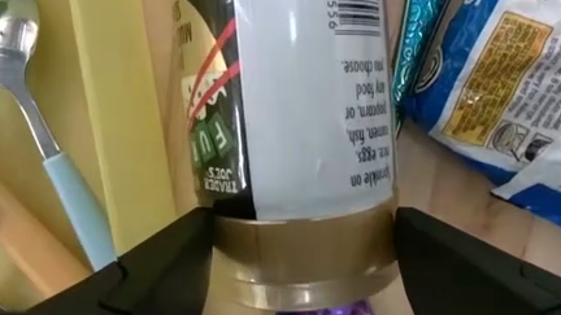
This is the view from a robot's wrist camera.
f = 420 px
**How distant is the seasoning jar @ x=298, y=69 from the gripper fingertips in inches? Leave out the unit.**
1.6

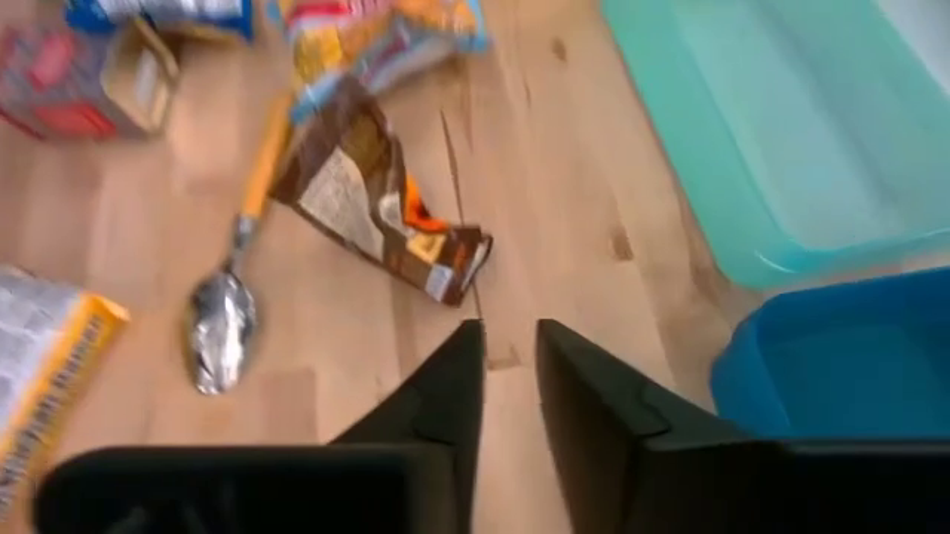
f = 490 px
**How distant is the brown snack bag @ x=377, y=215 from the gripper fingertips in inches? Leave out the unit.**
5.5

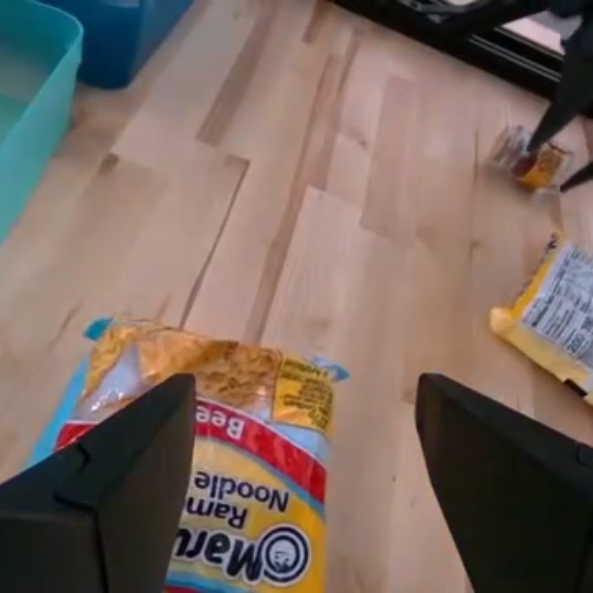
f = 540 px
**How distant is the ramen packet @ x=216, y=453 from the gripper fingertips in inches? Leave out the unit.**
4.4

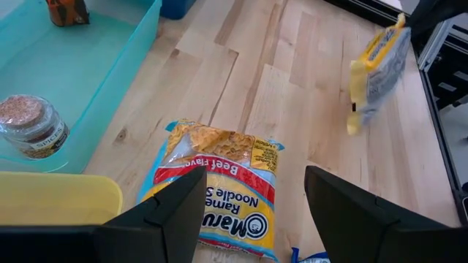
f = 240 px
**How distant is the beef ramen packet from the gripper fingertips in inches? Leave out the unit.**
3.9

